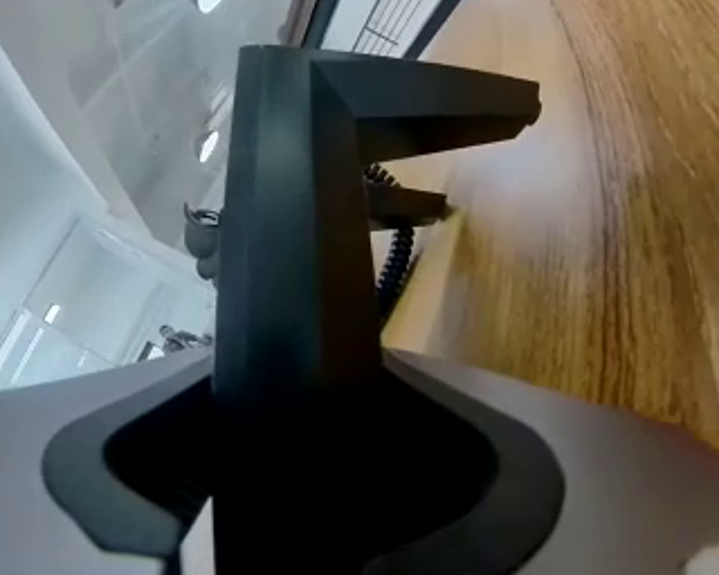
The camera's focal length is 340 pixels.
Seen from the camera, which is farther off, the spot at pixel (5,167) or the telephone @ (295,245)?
The spot at pixel (5,167).
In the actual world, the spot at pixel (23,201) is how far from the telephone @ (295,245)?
340.6 cm.
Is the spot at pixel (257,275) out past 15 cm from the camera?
No.
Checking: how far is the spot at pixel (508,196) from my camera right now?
14.2 cm.
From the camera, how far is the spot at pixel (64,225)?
243.7 cm.
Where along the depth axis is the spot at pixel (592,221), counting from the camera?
9.7 cm.
